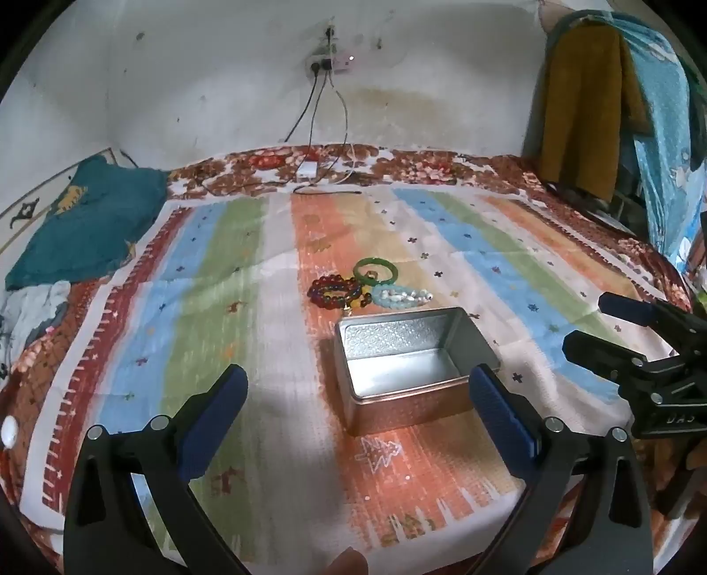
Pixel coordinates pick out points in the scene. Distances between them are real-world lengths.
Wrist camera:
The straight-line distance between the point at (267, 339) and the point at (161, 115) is 44 inches.
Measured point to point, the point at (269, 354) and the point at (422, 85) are 47 inches apart.
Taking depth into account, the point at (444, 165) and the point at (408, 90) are 15 inches apart.
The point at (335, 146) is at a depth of 39 inches.
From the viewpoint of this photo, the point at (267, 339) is 12 inches away.
